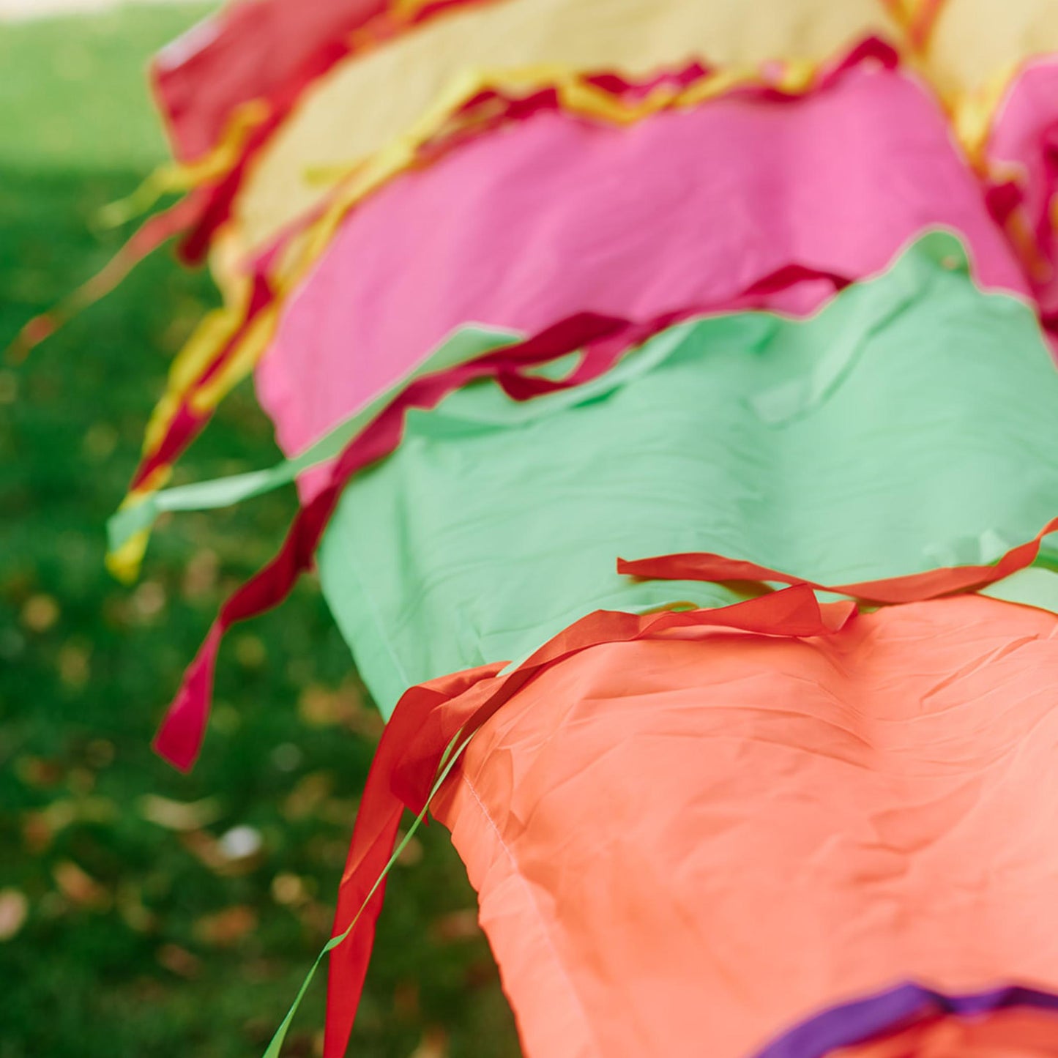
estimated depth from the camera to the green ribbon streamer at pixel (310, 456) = 0.79 meters
